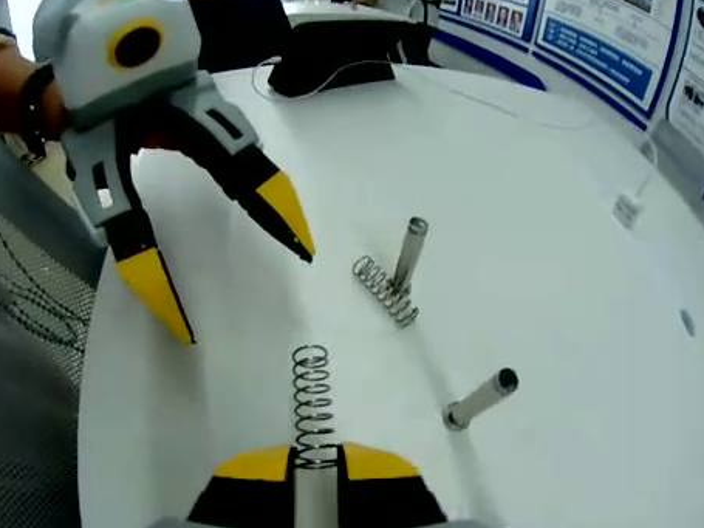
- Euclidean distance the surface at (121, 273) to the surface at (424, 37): 240.2 centimetres
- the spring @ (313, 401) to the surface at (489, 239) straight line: 19.5 centimetres
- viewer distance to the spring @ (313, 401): 15.8 centimetres
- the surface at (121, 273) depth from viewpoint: 11.7 centimetres
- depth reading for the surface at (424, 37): 182.3 centimetres
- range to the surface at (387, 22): 40.5 centimetres
